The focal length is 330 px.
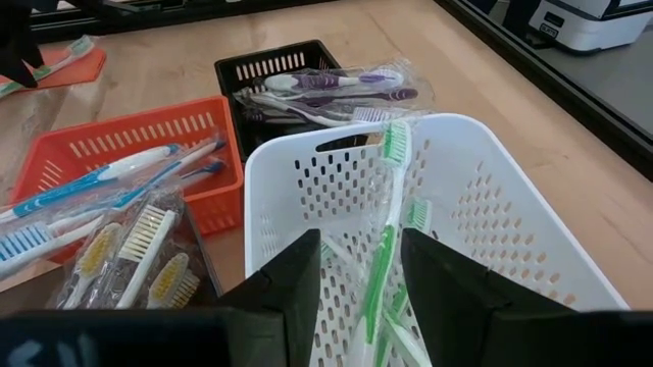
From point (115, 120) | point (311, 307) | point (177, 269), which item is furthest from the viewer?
point (115, 120)

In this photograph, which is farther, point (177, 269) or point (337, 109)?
point (337, 109)

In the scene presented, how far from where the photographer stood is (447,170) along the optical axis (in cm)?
23.0

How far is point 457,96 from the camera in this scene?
364mm

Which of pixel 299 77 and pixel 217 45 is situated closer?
pixel 299 77

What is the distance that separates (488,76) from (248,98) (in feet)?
0.909

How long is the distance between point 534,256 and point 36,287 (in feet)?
0.860

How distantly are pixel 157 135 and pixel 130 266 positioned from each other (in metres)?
0.156

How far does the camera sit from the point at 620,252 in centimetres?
23.4

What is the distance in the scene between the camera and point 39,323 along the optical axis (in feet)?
0.113

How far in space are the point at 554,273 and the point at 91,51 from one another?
1.915ft

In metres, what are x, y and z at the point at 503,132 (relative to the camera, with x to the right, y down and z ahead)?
(0.173, -0.053, 0.322)

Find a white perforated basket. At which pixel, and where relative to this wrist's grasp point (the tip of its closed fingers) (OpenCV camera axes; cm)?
(490, 194), offset (8.7, -1.3, 8.8)

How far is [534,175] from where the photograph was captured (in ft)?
0.933

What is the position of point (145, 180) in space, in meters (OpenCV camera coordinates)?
(-0.128, -0.003, 0.230)

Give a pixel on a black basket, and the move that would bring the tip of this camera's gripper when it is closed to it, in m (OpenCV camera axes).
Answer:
[255, 69], offset (-0.086, -0.139, 0.234)

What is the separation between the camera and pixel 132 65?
439 mm

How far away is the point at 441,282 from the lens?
7.6cm

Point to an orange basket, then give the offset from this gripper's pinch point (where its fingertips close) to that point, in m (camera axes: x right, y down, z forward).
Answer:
(121, 143), offset (-0.187, -0.055, 0.171)

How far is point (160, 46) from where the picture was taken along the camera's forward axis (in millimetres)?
470
